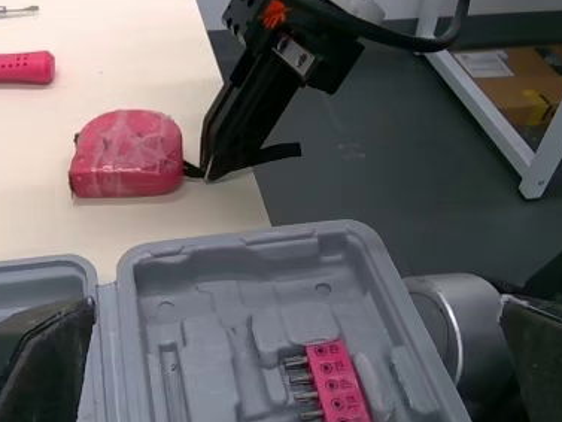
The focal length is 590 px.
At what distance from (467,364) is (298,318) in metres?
0.115

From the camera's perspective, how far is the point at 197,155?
0.339m

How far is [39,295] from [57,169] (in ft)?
0.325

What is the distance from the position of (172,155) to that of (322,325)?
12.7 cm

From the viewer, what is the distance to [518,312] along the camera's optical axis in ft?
0.322

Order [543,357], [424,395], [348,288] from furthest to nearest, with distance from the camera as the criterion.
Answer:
[348,288]
[424,395]
[543,357]

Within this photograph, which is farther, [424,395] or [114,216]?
[114,216]

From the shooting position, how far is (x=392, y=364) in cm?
23.4

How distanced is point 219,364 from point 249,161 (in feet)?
0.419

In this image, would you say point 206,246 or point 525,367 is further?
point 206,246

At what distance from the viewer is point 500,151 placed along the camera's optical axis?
1.474 m

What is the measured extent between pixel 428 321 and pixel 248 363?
127 mm

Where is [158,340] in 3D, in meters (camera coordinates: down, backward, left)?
(0.053, -0.231, 0.049)

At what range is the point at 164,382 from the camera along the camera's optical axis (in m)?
0.216

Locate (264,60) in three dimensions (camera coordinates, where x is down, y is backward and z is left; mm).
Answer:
(-70, -280, 8)

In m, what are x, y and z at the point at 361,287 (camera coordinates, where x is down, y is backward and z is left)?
(0.035, -0.265, -0.036)

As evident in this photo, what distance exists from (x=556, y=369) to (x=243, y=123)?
0.754 ft

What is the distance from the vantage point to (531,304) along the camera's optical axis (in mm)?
96

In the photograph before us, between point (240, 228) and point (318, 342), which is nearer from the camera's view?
point (318, 342)

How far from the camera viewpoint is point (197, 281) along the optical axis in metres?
0.259

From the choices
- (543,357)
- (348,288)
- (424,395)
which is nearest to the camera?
(543,357)

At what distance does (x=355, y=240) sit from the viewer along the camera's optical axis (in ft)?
0.886

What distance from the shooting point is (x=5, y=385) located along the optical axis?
6.4 centimetres
